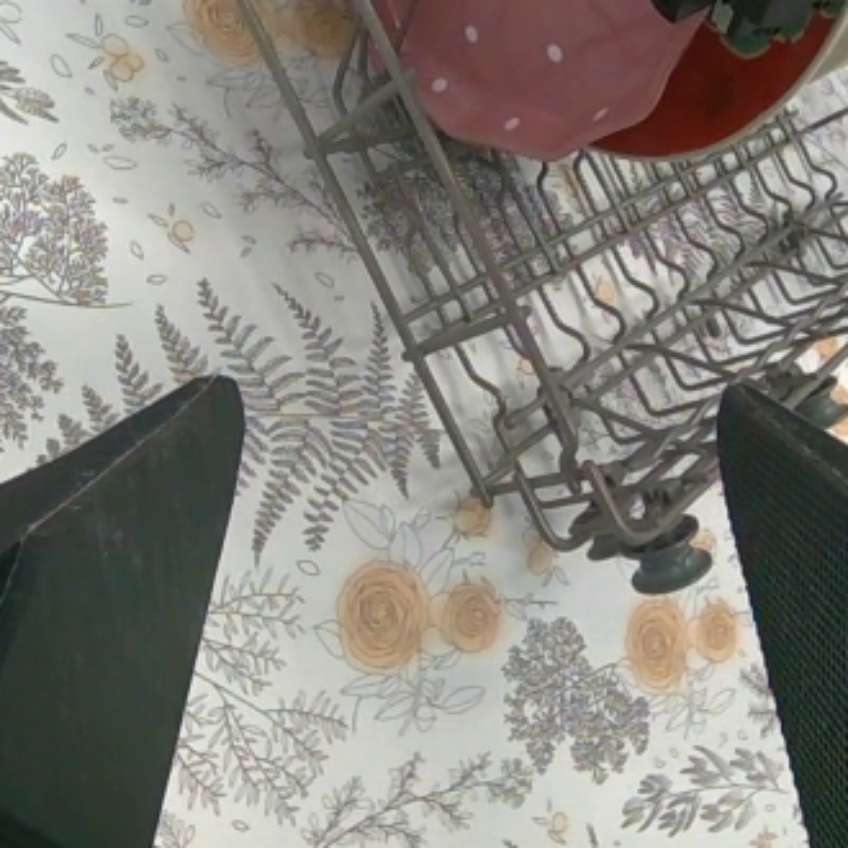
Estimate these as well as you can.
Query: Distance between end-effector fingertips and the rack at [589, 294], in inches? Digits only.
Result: 12.9
